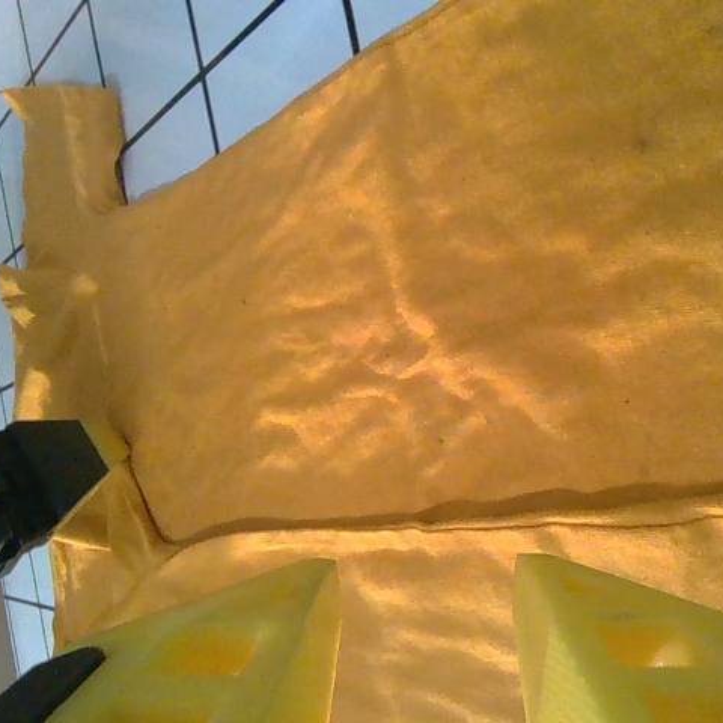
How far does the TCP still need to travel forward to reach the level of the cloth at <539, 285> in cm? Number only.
11.0
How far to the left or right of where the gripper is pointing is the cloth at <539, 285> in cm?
right by 3.7
